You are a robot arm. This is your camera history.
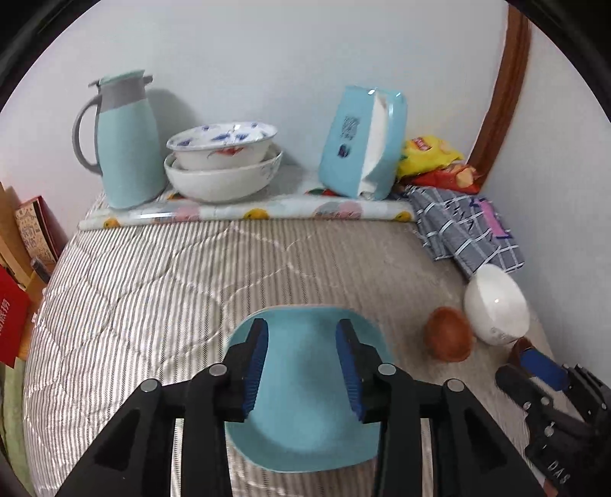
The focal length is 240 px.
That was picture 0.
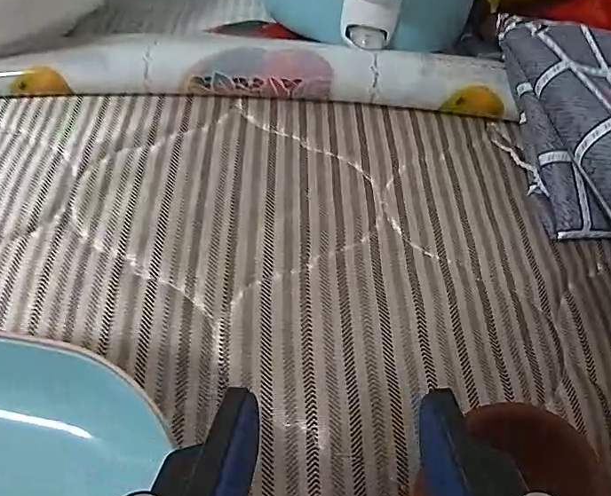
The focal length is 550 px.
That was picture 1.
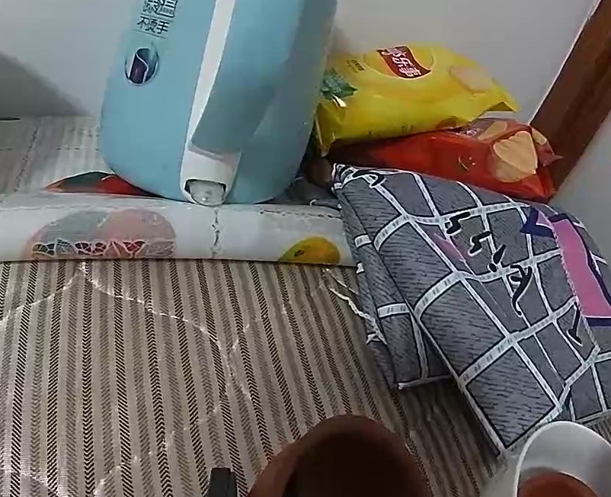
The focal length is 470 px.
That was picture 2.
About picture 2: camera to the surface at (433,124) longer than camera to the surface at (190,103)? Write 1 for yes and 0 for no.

1

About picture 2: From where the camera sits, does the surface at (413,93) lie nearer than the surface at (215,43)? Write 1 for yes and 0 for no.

0

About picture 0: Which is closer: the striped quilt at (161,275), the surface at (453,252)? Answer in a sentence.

Comparing the striped quilt at (161,275) and the surface at (453,252), the smaller distance from the camera belongs to the striped quilt at (161,275).

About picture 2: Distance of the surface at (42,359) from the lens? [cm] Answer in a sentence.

The surface at (42,359) is at a depth of 19 cm.

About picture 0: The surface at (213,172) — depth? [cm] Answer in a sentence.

The distance from the camera to the surface at (213,172) comes out to 27 cm.

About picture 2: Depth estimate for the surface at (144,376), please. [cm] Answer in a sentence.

Measured from the camera, the surface at (144,376) is 20 cm away.

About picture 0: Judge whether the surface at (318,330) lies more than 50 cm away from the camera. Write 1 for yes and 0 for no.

0

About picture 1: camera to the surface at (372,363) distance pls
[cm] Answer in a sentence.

The depth of the surface at (372,363) is 21 cm.

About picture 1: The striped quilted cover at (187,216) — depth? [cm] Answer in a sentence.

The striped quilted cover at (187,216) appears at a camera distance of 24 cm.

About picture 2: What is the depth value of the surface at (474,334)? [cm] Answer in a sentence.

The estimated depth of the surface at (474,334) from the camera is 22 cm.

